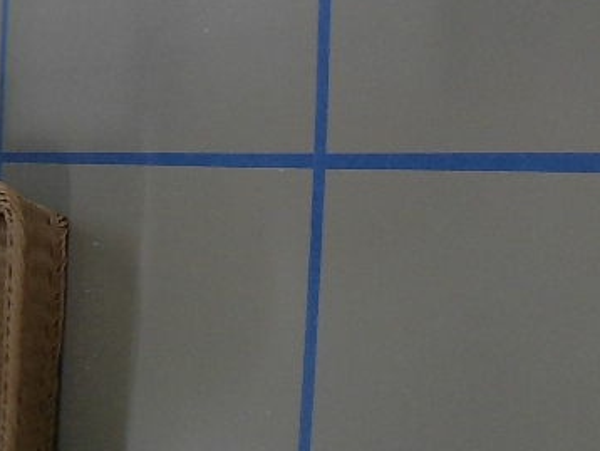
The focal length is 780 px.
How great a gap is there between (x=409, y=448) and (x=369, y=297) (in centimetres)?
8.3

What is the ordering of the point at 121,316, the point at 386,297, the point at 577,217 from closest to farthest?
the point at 577,217 < the point at 386,297 < the point at 121,316

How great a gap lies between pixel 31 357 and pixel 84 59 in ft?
0.76

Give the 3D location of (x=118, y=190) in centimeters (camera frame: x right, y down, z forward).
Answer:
(-13.4, -2.6, 56.9)

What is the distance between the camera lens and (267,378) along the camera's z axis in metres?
0.48

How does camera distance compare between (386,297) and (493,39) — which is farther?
(386,297)

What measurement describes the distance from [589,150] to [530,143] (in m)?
0.03

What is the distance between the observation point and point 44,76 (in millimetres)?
626

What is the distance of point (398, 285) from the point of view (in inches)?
16.87

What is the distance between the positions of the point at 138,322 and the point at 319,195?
0.591 feet

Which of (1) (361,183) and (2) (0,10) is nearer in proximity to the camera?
(1) (361,183)

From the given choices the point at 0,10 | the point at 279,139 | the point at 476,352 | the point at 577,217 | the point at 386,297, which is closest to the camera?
the point at 577,217

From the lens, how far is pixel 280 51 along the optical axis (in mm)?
481

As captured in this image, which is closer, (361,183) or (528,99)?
(528,99)

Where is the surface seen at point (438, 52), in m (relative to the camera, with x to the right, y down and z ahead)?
(0.074, -0.092, 0.411)

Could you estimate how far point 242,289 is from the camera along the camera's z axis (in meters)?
0.50

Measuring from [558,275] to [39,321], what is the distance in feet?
1.25

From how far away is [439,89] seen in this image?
0.41 meters

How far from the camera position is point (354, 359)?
444mm

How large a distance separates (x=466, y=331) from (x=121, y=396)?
274 mm

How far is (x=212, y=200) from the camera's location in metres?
0.51

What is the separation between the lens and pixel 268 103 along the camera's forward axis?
19.15 inches

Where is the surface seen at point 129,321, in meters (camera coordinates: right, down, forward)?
(-0.122, 0.069, 0.560)
